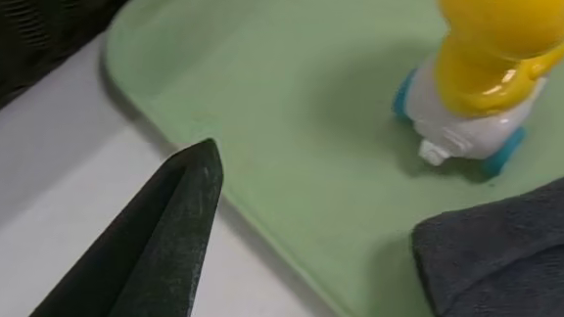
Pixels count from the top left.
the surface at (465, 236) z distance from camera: 21 cm.
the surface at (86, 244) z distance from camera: 29 cm.
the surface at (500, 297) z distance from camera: 20 cm.
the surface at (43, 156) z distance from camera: 31 cm.
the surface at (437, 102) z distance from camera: 25 cm.
